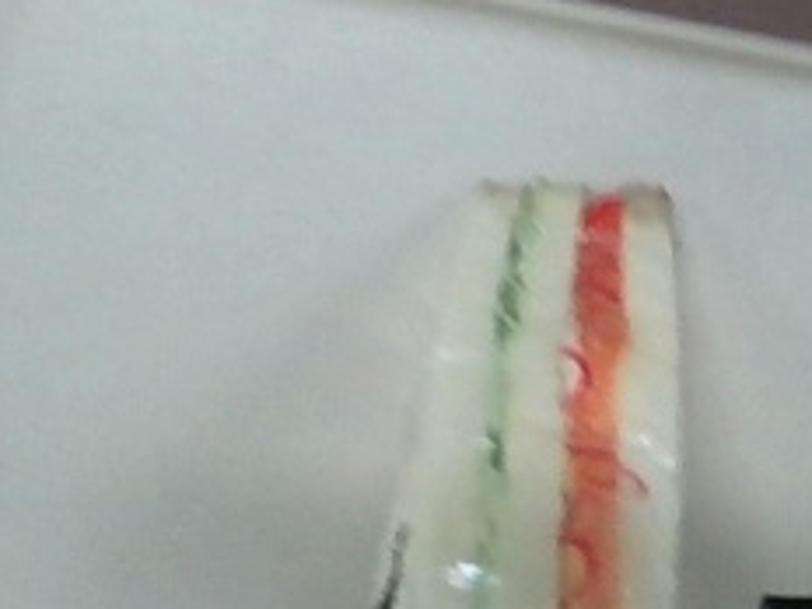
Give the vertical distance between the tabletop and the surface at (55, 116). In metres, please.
about 0.00 m
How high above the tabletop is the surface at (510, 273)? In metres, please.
about 0.03 m
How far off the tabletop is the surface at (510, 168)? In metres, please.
about 0.00 m
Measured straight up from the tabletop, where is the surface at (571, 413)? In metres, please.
about 0.05 m
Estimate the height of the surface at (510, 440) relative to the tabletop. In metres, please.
about 0.05 m
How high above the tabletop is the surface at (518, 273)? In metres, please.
about 0.03 m
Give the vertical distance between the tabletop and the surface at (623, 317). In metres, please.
about 0.04 m
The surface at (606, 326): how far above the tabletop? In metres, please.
about 0.04 m
